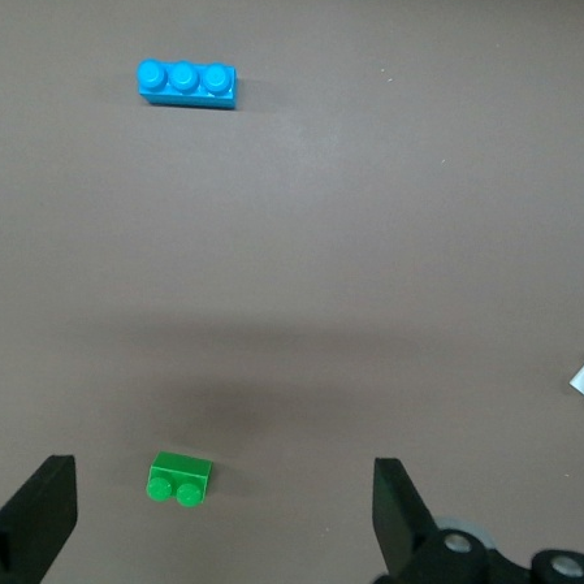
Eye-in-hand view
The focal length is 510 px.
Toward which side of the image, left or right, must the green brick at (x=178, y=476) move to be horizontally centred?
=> right
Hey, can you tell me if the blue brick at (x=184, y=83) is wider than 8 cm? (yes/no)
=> No
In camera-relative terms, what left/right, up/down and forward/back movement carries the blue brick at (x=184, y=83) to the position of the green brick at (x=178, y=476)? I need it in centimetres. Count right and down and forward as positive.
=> -1.4, 40.1, 5.3
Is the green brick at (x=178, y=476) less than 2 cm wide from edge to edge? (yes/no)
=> No
